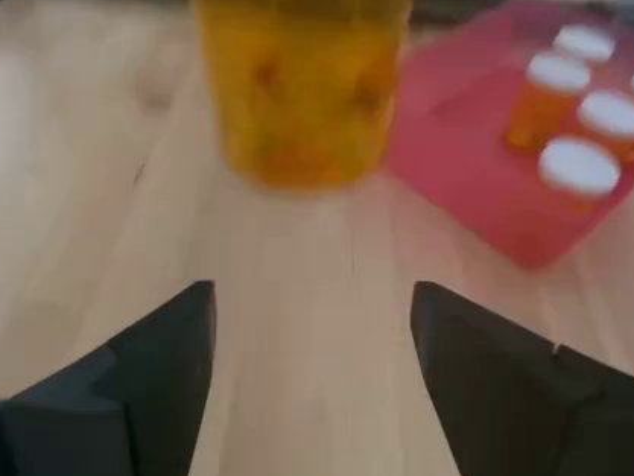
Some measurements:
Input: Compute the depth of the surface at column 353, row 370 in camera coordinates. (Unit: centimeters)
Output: approximately 29 centimetres
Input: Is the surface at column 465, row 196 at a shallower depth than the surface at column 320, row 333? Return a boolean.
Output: false
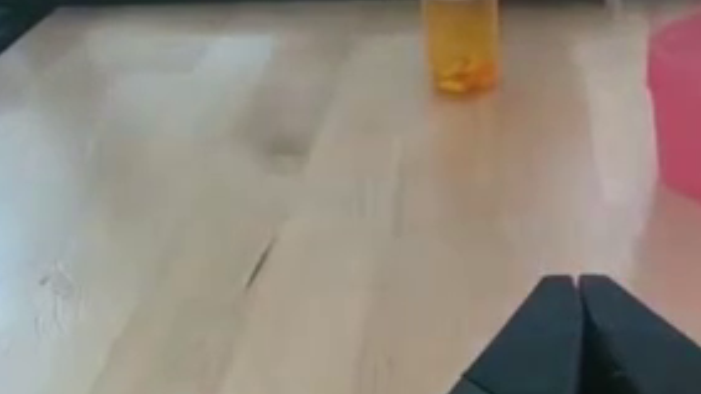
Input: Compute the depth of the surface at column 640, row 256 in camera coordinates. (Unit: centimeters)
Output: approximately 32 centimetres
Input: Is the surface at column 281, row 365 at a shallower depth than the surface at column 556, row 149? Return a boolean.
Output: true
